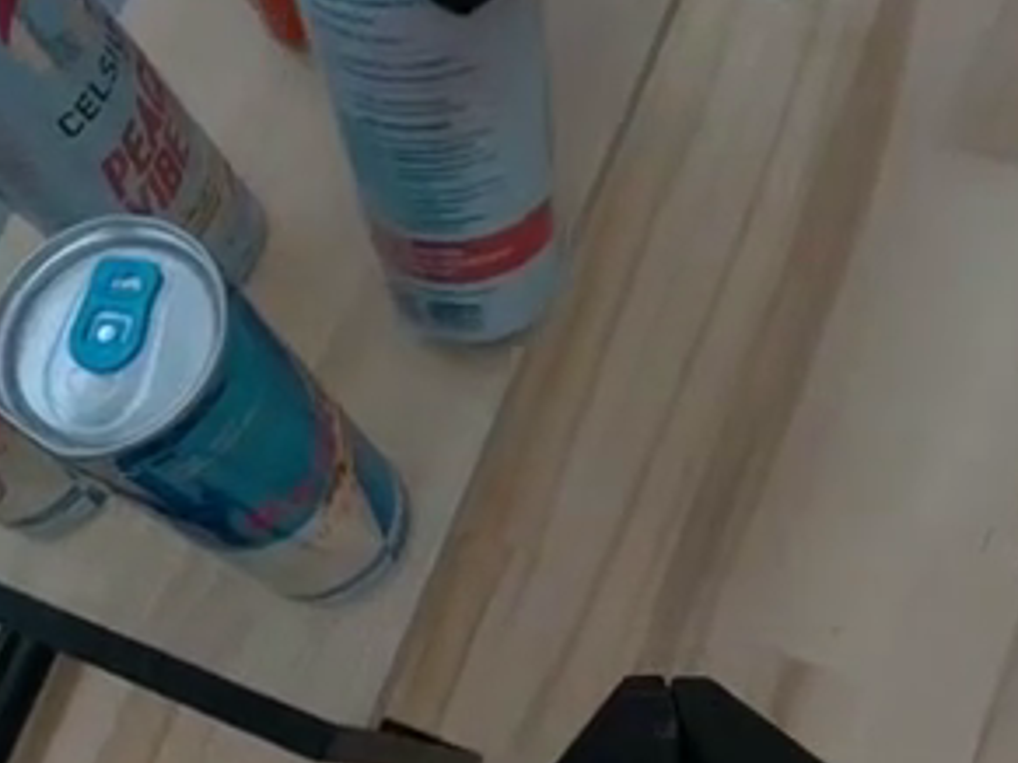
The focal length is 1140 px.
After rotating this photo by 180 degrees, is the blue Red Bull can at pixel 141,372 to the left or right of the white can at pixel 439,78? Right.
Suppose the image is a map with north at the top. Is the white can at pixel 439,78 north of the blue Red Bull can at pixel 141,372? Yes.
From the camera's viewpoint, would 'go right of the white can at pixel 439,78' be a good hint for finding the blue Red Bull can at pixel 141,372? No.
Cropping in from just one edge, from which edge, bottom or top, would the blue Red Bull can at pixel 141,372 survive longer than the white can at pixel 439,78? Top.
